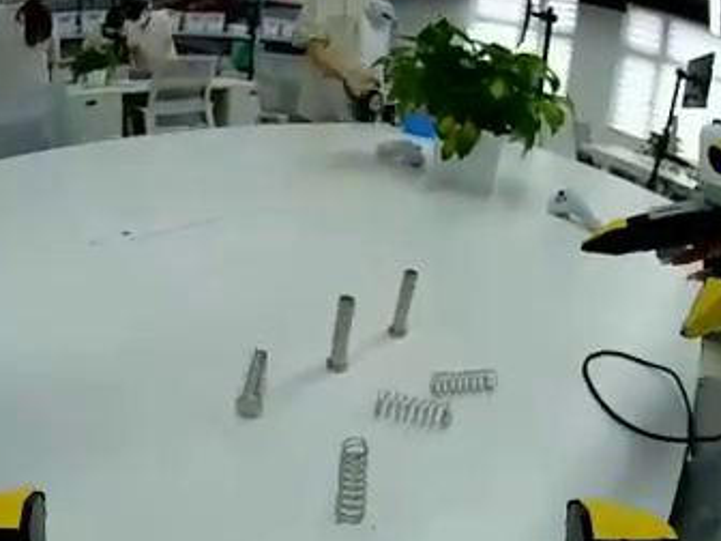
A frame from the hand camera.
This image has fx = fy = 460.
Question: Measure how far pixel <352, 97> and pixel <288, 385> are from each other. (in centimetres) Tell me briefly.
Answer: Best guess: 144.0 cm.

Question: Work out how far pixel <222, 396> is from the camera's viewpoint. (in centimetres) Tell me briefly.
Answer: Somewhere near 27.8 cm.

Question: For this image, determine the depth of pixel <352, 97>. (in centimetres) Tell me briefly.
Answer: Approximately 155.7 cm.

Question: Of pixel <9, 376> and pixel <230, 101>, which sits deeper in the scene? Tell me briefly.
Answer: Pixel <230, 101>.

